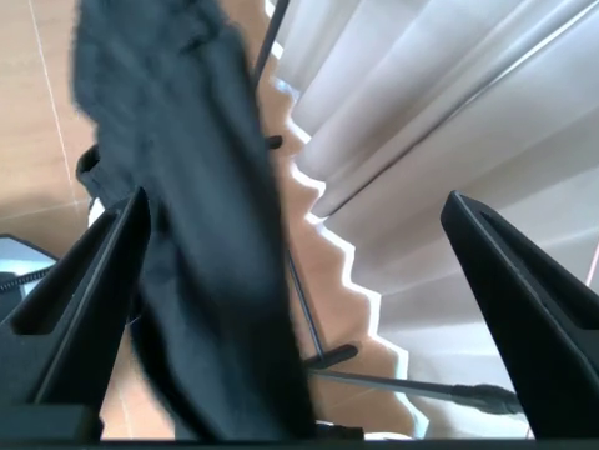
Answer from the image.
Tell me the distance from the viewpoint to the spot at pixel (373, 48). (Unit: cm) A rough figure will do. Say it as you would aloud.

One hundred two centimetres

does the camera sit more than 300 centimetres from the spot at pixel (292, 201)

Nope

Need depth of the spot at pixel (79, 226) from the camera. (Unit: cm) A rough figure will do. Say it as you would aloud.

One hundred fifteen centimetres

I want to know how far the spot at pixel (436, 74) is from the camera. (Unit: cm) A rough figure will do. Say it as you would aloud.

Ninety centimetres

what's the real distance the spot at pixel (292, 201) to the spot at pixel (373, 48)
(Unit: cm) A rough figure will do. Say it as you would aloud.

Fifty-seven centimetres

What's the distance to the spot at pixel (14, 223) from the camera position in cm? A rough figure will do. Say it as you would aloud.

One hundred nine centimetres

Tell me the distance from the viewpoint to the spot at pixel (461, 68). (Unit: cm) A rough figure will do. Say it as you would aloud.

Eighty-five centimetres

What's the straight distance from the spot at pixel (461, 68) over to the spot at pixel (14, 223) in cm? A rough figure will do. Say it as you would aloud.

One hundred twenty-two centimetres

